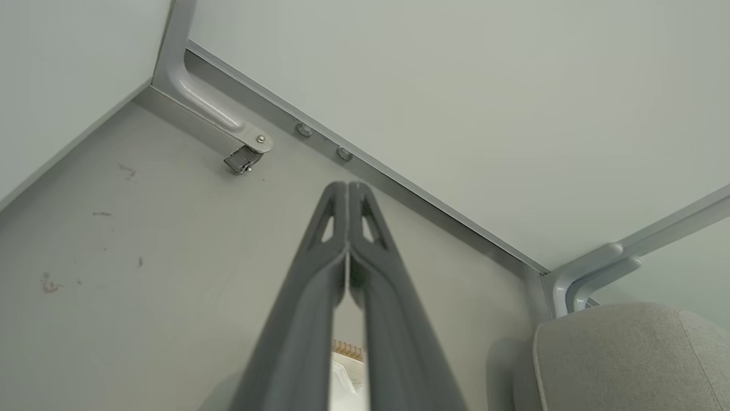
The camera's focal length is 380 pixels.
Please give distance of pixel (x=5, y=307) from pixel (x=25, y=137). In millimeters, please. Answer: Measured in 3D, the distance from pixel (x=5, y=307) to pixel (x=25, y=137) is 189 millimeters.
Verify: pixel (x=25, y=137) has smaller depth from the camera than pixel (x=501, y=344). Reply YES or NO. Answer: YES
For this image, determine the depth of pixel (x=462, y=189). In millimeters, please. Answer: The photo places pixel (x=462, y=189) at a depth of 775 millimeters.
